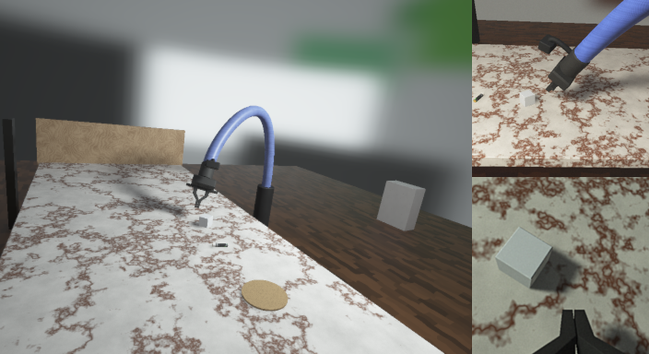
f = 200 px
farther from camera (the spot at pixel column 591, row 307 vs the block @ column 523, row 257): The spot at pixel column 591, row 307
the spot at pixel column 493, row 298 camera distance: 17 centimetres
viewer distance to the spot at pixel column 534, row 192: 22 centimetres
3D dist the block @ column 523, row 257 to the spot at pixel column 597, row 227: 10 centimetres
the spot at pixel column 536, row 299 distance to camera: 18 centimetres
